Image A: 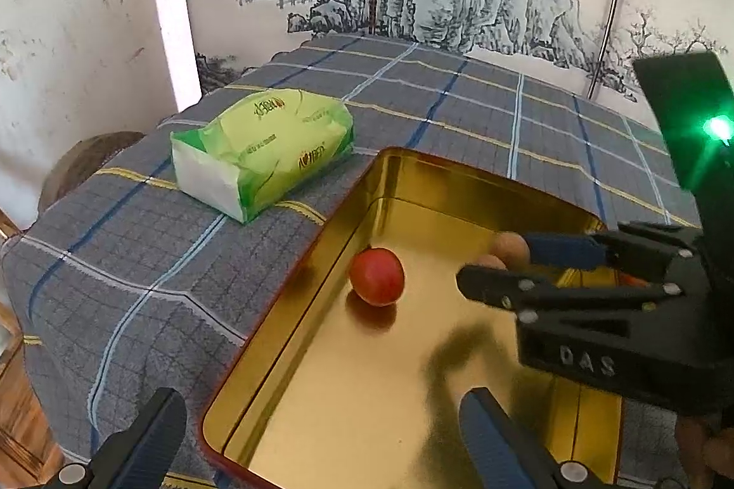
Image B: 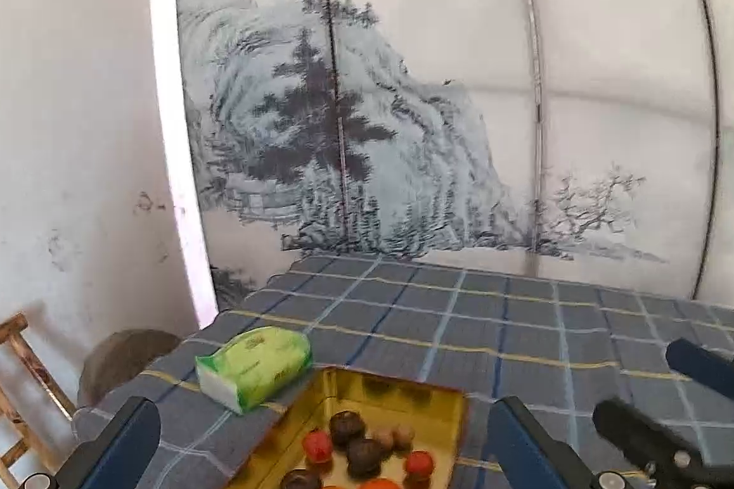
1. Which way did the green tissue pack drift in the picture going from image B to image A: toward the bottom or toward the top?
Toward the top
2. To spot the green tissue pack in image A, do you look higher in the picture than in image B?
Yes
